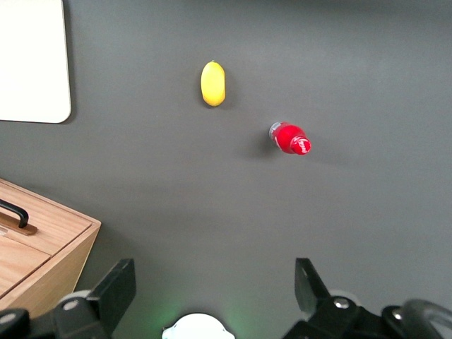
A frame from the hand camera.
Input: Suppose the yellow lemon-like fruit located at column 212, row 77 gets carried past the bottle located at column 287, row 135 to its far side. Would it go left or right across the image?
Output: right
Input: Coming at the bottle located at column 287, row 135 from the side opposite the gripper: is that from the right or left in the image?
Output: right
